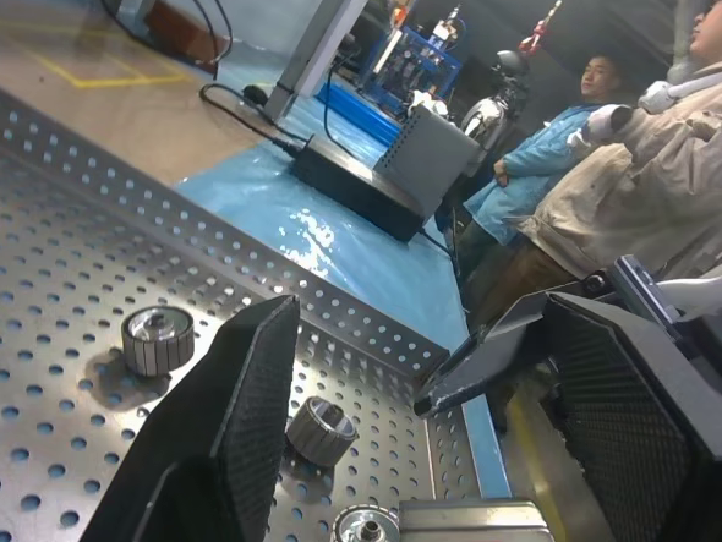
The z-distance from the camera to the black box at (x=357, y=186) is 707 mm.
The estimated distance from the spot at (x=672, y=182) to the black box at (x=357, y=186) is 716 mm.
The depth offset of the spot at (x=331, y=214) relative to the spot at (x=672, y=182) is -355 mm.
